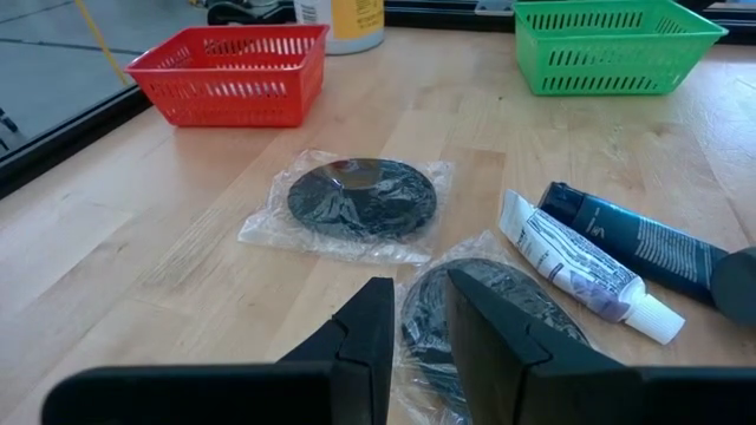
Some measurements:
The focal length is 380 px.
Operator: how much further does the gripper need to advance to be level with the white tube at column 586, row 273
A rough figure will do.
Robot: Only counting the approach direction, the white tube at column 586, row 273 is forward of the fingertip plane by 67 millimetres.
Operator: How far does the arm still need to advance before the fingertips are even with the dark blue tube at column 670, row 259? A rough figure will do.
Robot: The gripper's remaining advance to be level with the dark blue tube at column 670, row 259 is 77 millimetres.
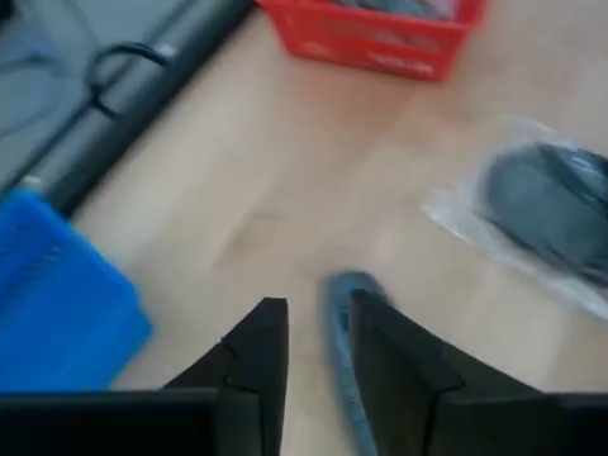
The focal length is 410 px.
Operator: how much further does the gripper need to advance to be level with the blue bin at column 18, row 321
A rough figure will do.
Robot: Only counting the approach direction, the blue bin is forward of the fingertip plane by 128 millimetres.
